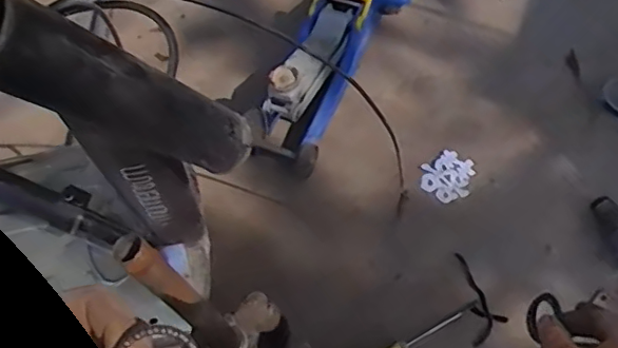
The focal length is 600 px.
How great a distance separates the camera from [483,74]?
1.20m

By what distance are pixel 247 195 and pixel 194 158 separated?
2.243 ft

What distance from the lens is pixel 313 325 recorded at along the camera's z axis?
3.372ft

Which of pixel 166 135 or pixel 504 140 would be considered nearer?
pixel 166 135

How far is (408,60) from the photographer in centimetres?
125.6

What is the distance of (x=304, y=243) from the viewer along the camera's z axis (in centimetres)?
107.9

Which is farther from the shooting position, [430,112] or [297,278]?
[430,112]

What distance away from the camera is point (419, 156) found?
1.15 meters

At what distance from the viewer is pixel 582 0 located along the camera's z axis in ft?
4.55

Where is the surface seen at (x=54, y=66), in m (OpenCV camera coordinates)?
(-0.125, -0.053, 0.292)

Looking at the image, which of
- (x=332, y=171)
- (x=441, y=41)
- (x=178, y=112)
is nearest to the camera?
(x=178, y=112)

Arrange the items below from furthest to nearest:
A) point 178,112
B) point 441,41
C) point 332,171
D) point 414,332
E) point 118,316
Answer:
point 441,41 → point 332,171 → point 414,332 → point 178,112 → point 118,316

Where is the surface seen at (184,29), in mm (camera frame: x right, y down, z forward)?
(-285, -331, 1358)

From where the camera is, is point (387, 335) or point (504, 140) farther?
point (504, 140)

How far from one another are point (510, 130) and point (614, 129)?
0.637 feet

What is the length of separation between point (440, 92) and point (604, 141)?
1.045ft

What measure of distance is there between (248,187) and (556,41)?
2.314 feet

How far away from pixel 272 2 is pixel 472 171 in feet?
1.92

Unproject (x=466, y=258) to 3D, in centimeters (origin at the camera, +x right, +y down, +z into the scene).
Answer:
(27.3, 14.7, 105.3)

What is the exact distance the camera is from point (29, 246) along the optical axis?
683 mm

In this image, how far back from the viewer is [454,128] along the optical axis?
117.1 centimetres

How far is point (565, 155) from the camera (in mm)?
1081

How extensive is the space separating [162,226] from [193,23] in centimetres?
88.0
